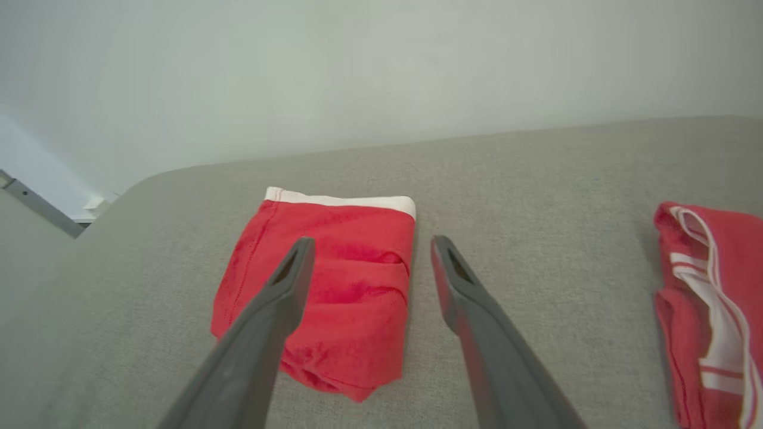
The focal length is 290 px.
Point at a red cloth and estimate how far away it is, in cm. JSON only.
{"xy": [343, 350], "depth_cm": 18.7}
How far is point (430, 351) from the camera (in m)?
0.218
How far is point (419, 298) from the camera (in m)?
0.245
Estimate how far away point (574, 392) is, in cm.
18.2
